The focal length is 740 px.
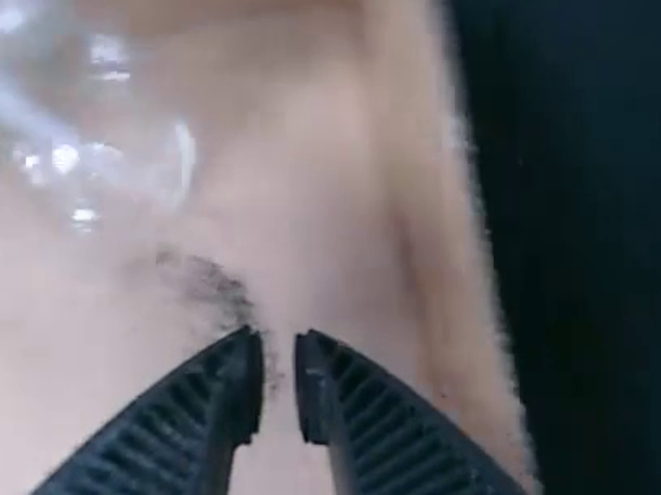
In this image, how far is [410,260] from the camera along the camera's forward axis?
0.502 feet

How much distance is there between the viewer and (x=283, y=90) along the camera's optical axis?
0.154m

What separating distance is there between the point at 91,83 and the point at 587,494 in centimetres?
13.2

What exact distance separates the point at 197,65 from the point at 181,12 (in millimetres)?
11

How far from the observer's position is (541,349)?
155 mm

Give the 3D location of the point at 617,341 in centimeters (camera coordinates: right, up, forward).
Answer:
(6.0, -2.0, 15.5)

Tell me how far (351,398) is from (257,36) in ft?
0.268

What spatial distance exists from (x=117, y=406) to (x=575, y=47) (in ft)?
0.400

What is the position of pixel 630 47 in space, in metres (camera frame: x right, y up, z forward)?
(0.064, 0.042, 0.158)

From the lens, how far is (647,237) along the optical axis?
6.14 inches

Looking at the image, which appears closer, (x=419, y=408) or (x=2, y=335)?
(x=419, y=408)

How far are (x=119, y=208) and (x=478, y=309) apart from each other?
0.079 metres

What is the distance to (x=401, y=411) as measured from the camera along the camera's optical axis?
4.28 inches

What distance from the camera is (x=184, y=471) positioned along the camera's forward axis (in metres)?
0.095

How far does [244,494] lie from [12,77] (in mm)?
97

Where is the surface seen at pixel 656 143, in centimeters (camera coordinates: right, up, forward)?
(6.9, 2.2, 15.7)

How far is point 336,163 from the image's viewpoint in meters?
0.154

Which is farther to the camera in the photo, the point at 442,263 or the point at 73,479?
the point at 442,263

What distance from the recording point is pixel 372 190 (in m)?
0.154

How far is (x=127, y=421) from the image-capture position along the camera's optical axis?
0.103 m

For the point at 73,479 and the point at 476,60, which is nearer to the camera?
the point at 73,479
